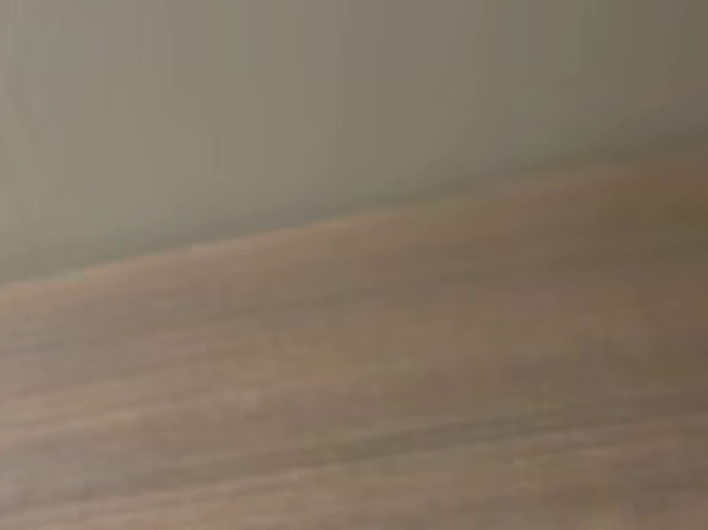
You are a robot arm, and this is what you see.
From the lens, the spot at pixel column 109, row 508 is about 43.3cm away.
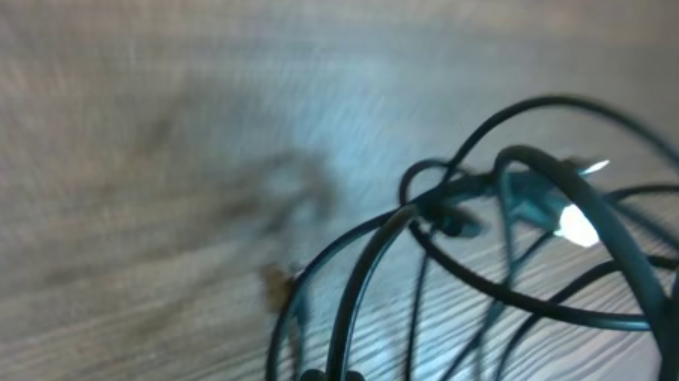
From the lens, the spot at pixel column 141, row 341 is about 15.7cm away.
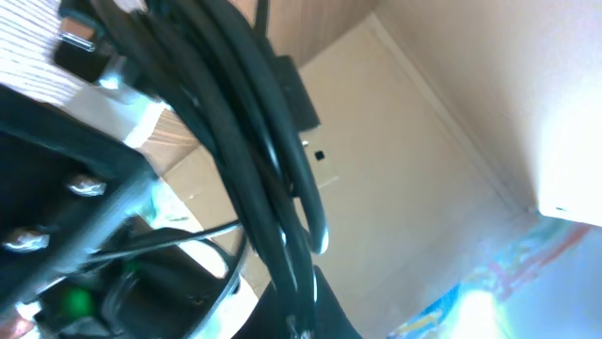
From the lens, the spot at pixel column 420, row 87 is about 88.7cm away.
